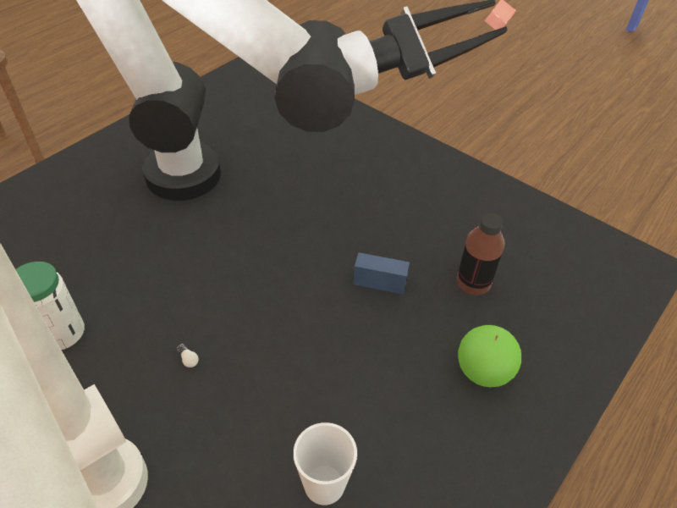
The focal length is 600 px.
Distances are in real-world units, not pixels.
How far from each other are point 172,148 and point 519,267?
1.872 ft

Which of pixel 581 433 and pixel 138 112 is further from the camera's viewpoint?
pixel 138 112

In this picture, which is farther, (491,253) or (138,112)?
(138,112)

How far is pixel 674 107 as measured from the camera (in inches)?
90.85

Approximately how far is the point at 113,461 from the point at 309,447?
0.683 feet

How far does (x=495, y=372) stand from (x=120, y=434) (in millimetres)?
437

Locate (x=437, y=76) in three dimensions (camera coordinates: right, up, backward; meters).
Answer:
(0.393, 0.707, -2.407)

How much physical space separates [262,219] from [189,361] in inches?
11.46

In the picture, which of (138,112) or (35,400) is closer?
(35,400)

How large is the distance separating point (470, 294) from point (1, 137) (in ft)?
6.08

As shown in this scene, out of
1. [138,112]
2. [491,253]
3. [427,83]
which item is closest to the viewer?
[491,253]

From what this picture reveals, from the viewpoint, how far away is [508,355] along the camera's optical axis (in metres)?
0.75

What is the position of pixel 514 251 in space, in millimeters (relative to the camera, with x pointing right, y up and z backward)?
(278, 3, -957)

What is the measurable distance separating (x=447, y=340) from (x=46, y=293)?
52.3 centimetres

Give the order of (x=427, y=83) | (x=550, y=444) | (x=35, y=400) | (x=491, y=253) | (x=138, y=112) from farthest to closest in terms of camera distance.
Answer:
(x=427, y=83), (x=138, y=112), (x=491, y=253), (x=550, y=444), (x=35, y=400)

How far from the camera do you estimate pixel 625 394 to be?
4.836 feet

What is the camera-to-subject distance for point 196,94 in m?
0.94

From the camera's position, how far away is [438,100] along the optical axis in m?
2.30

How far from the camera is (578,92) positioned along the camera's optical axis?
7.731ft

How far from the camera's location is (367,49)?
0.75 metres

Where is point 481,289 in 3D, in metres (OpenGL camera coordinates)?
(0.211, -0.053, -0.889)

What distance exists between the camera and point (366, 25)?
8.754ft

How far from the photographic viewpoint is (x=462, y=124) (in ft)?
7.20
